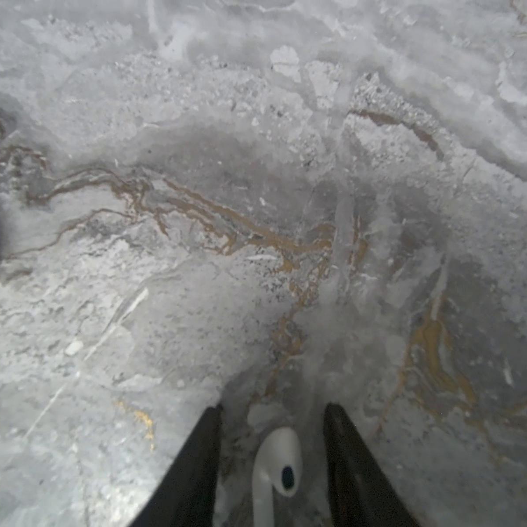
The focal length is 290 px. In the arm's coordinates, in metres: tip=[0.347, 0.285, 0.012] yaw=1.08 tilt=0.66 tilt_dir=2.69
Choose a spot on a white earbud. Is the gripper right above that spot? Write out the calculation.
White earbud: pixel (278, 467)
Where the gripper would land: (271, 419)
Gap right in the picture ≈ 0.003 m
Gap up in the picture ≈ -0.012 m
Picture right, in the arm's axes = (cos(yaw), sin(yaw)) = (cos(1.08), sin(1.08)) = (0.471, 0.882)
Picture up, in the arm's axes = (-sin(yaw), cos(yaw)) = (-0.882, 0.471)
Move = gap right × picture right + gap up × picture up = 0.003 × (0.471, 0.882) + (-0.012) × (-0.882, 0.471) = (0.012, -0.003) m
New position = tip + move = (0.347, 0.285) + (0.012, -0.003) = (0.359, 0.282) m
Distance to move = √(0.012² + (-0.003)²) = 0.012 m
Lined up (within 0.02 m)? 0.012 < 0.02, so yes
